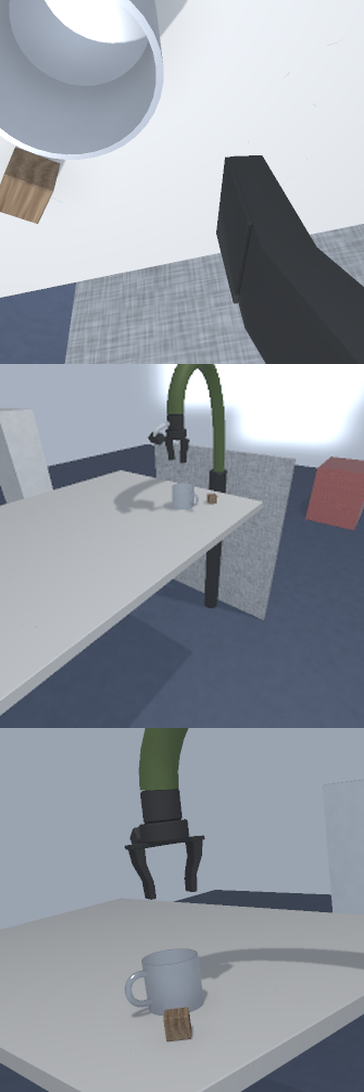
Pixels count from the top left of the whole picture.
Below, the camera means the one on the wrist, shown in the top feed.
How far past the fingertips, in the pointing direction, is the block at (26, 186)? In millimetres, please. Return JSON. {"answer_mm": 133}
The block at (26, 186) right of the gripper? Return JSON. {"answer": false}
